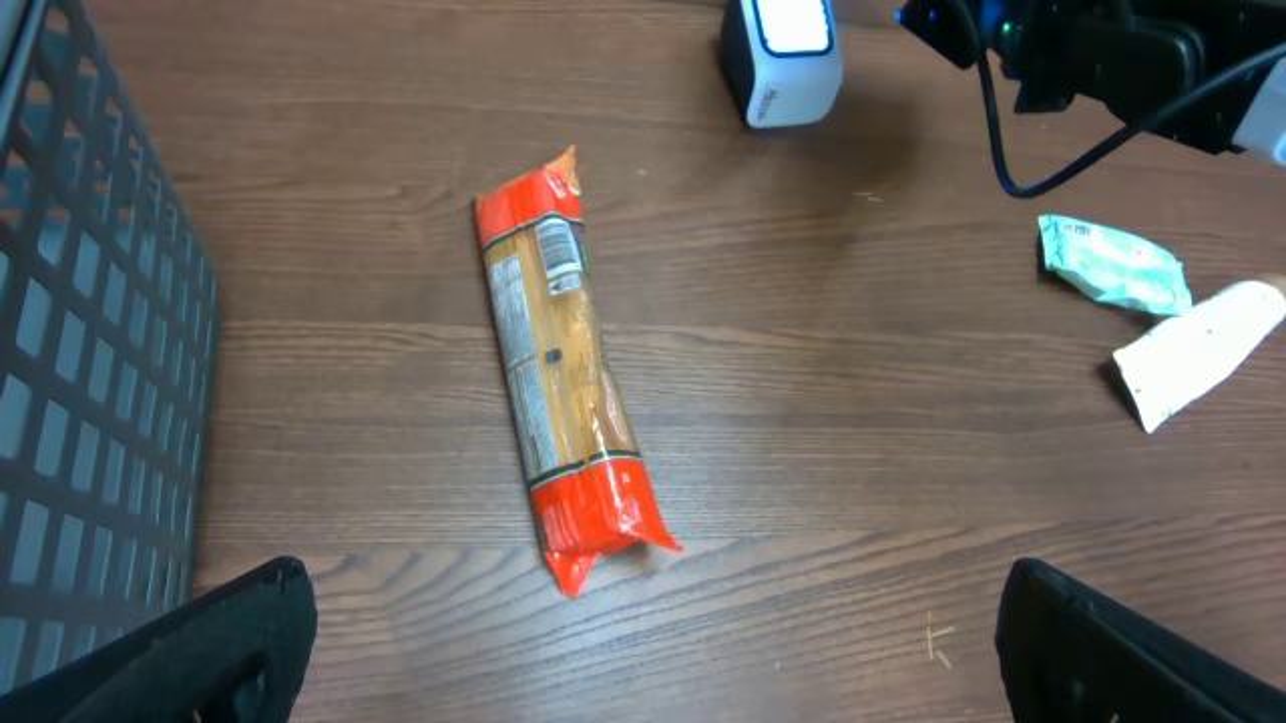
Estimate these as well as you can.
The camera is separated from the teal packet at (1110, 262) by 0.584 m.
The actual length of the teal packet at (1110, 262) is close to 0.129 m.
